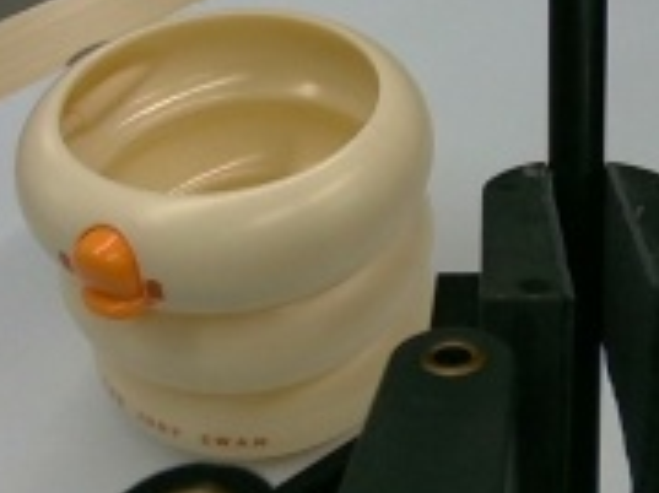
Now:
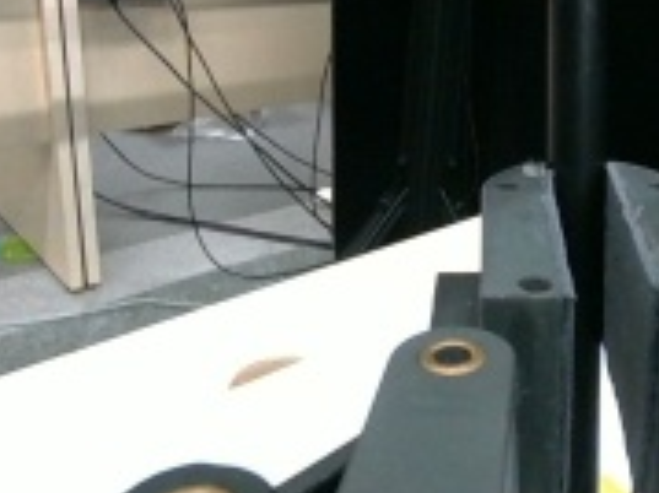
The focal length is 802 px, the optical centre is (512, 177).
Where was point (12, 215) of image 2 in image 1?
out of view
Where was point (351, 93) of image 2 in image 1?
out of view
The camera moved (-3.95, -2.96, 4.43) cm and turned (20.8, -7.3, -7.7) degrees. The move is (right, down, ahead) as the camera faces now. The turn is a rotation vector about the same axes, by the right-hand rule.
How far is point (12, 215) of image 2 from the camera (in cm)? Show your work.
Same point in image 1: out of view, so can't triangulate
Estimated depth ≈ 180.7 cm
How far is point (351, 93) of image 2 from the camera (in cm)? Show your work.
Same point in image 1: out of view, so can't triangulate
Estimated depth ≈ 142.0 cm
